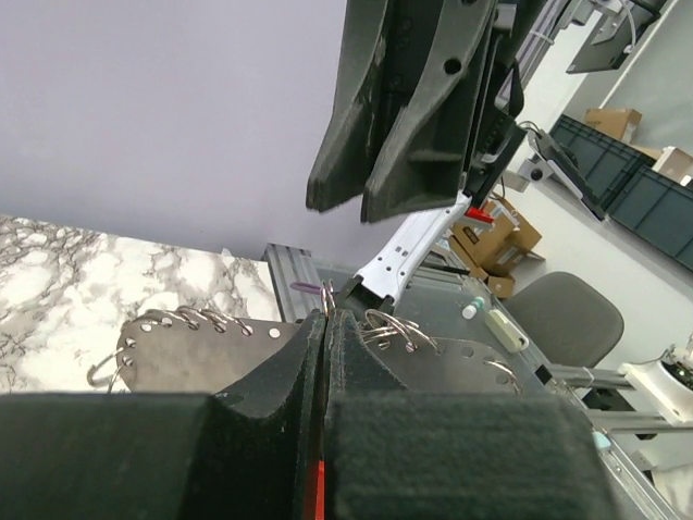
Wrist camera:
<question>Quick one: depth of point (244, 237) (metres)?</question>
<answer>0.783 m</answer>
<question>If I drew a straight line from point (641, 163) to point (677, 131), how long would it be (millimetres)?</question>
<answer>229 mm</answer>
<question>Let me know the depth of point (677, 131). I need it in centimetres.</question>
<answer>228.1 cm</answer>
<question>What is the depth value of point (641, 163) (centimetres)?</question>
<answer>234.8 cm</answer>
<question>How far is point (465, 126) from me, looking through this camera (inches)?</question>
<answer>8.1 in</answer>
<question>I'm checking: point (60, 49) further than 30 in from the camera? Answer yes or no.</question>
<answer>No</answer>
